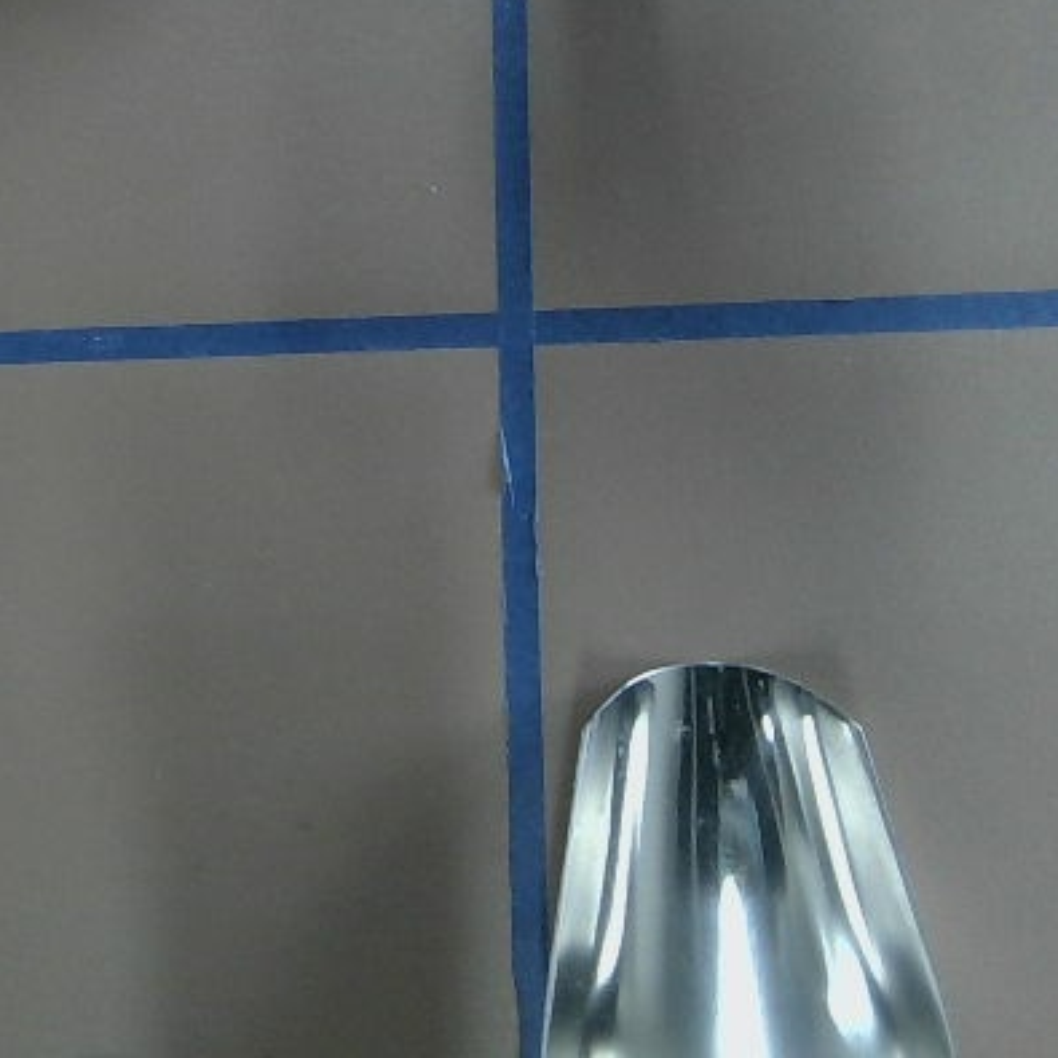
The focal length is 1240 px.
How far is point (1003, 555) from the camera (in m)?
0.331
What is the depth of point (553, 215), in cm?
35.3
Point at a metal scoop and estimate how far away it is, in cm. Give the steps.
Position in the image: (735, 898)
Endpoints: (566, 861), (895, 861)
Size in pixels = 895 - 566 = 329 px
Physical size: about 8.2 cm
Distance from the camera = focal length * physical size / size in pixels = 1240 * 8.2 / 329 = 30.9 cm
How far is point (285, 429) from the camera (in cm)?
35.7
